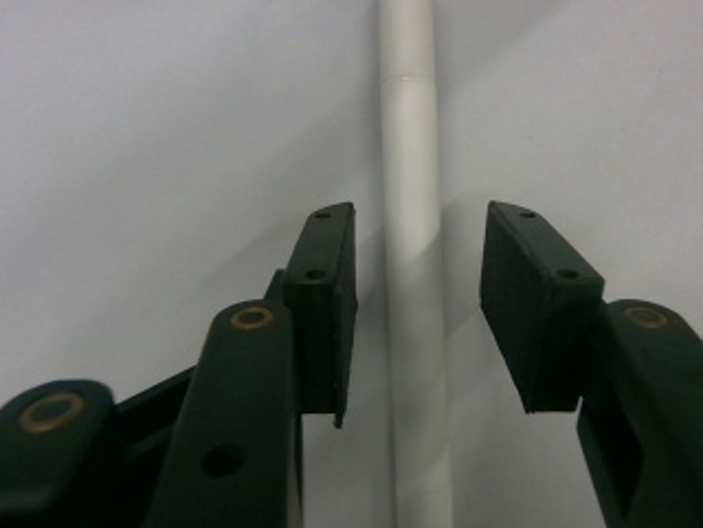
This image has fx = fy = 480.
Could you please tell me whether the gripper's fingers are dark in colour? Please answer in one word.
Yes
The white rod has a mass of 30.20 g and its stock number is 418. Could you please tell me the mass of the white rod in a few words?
30.20 g
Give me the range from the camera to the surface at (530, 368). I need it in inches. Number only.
3.1
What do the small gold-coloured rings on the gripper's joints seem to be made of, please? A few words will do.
Brass-coloured metal
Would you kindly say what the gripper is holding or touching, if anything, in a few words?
Nothing; its jaws are open
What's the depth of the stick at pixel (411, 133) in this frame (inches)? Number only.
4.2
